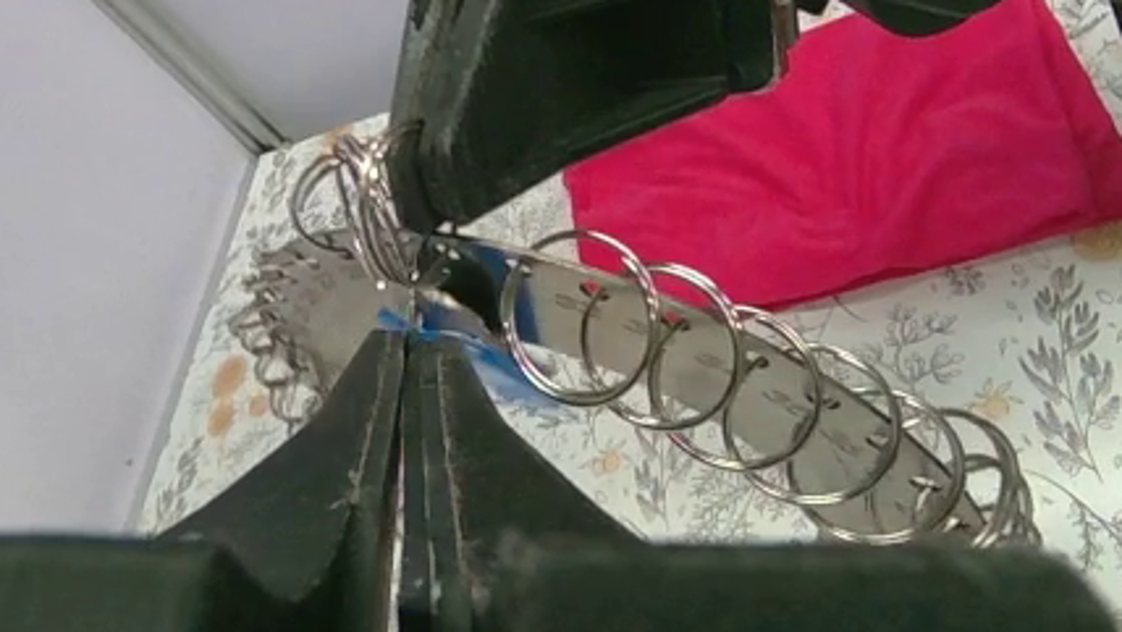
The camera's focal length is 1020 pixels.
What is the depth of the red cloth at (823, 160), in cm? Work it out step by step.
Real size ≈ 29.9 cm
Edges: (577, 222), (1093, 93)
Size in pixels = √((1093 - 577)² + (222 - 93)²) = 532 px
Distance = focal length × real size / size in pixels = 1020 × 29.9 / 532 = 57.3 cm
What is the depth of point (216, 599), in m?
0.04
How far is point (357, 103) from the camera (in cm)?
100.7
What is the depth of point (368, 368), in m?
0.12
